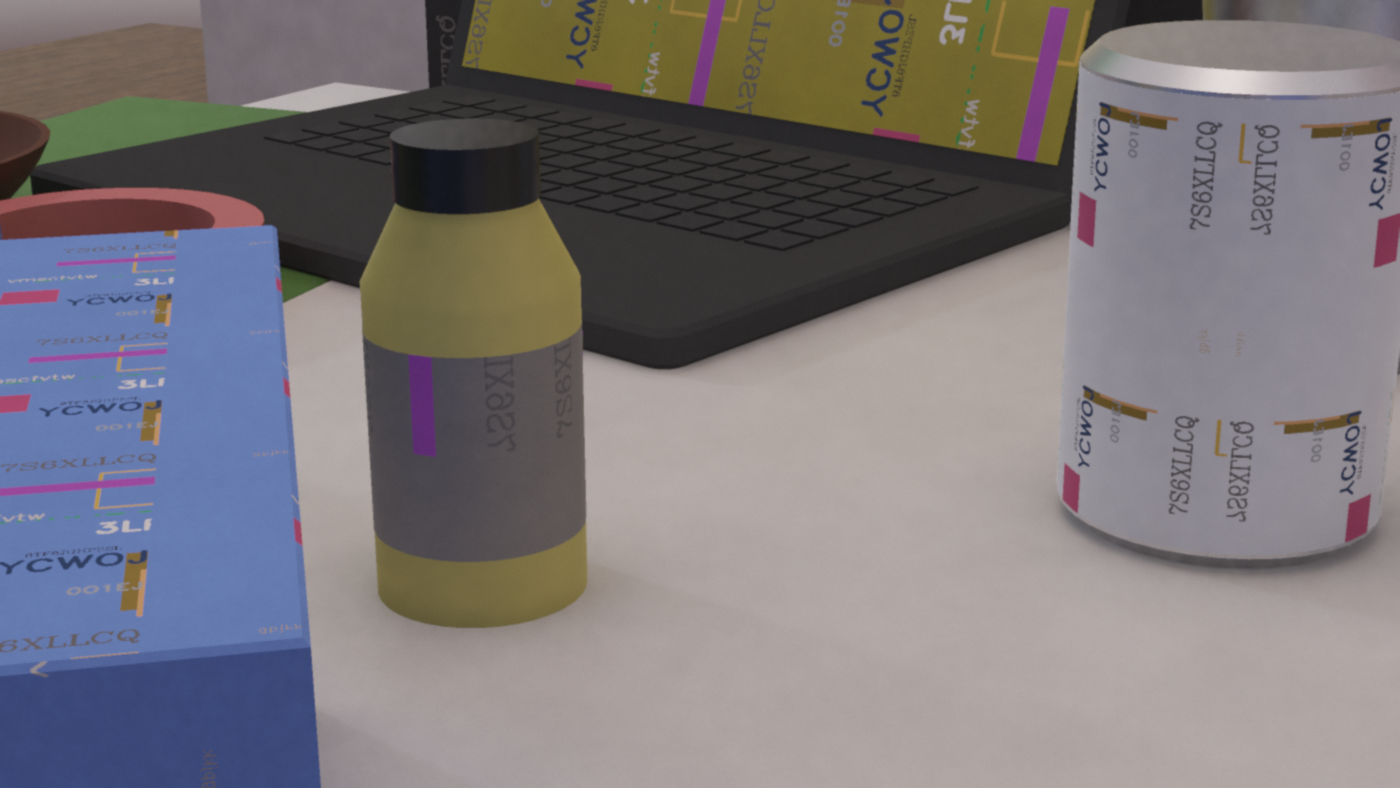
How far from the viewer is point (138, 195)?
694 mm

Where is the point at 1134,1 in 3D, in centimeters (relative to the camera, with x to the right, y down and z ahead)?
(18.2, -16.4, 88.2)

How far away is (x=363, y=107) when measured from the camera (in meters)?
0.892

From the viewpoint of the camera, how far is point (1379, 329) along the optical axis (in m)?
0.452

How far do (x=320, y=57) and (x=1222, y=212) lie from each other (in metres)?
2.641

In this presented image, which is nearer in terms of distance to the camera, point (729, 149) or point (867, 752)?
point (867, 752)

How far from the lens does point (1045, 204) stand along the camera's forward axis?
0.730 m

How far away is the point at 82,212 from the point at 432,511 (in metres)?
0.310

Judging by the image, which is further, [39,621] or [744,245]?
[744,245]

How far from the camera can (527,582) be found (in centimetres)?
43.7

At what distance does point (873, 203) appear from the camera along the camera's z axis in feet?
2.380

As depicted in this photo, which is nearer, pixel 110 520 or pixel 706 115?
pixel 110 520

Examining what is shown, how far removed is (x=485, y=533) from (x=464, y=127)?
83 millimetres

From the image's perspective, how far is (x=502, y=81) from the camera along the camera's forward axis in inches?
36.19

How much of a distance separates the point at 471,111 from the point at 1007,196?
0.251 meters

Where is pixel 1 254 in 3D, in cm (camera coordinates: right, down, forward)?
(-11.8, -2.3, 35.4)

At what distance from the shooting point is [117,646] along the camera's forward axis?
0.212 m
